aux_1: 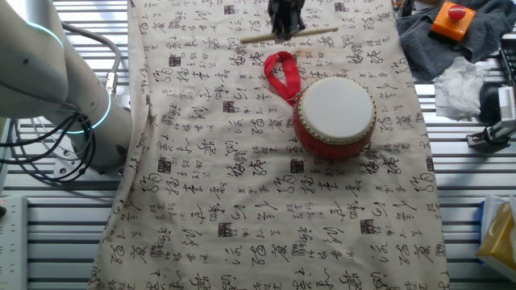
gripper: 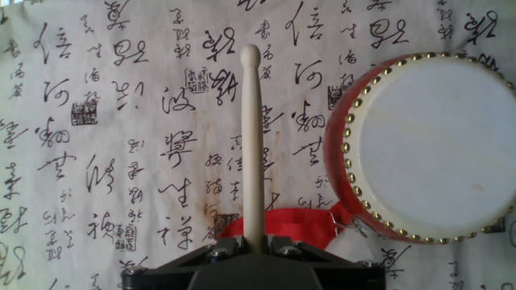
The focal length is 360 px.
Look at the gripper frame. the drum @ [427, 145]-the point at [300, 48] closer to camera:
the drum @ [427, 145]
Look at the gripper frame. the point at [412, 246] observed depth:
41.4 cm
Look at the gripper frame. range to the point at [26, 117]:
44.3 cm
